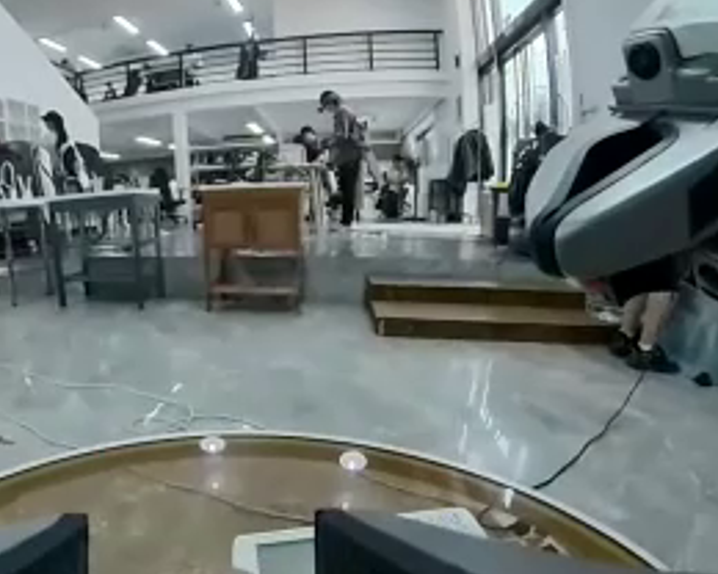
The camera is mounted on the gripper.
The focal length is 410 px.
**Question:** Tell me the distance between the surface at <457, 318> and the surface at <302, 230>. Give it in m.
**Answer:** ~0.968 m

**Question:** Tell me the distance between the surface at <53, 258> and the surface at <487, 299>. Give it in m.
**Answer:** ~2.811 m

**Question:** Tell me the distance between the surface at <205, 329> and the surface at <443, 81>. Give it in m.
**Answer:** ~7.453 m

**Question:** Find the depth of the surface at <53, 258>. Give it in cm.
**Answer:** ~234.6 cm

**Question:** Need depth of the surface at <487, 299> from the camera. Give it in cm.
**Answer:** ~248.5 cm

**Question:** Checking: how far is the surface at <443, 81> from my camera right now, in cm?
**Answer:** ~785.8 cm

